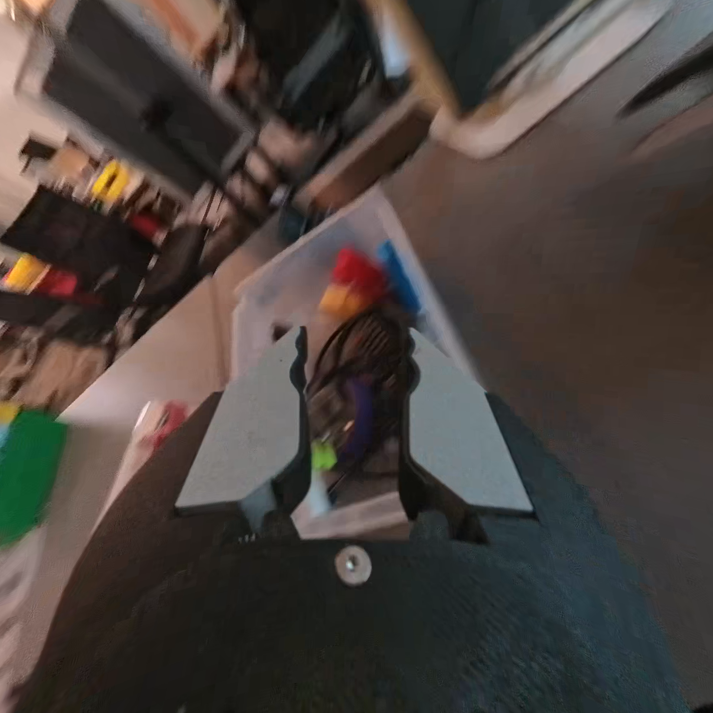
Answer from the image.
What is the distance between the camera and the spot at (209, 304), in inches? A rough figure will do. 25 inches
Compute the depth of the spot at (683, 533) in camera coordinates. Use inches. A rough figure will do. 7 inches
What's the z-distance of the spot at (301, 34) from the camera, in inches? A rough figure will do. 52 inches
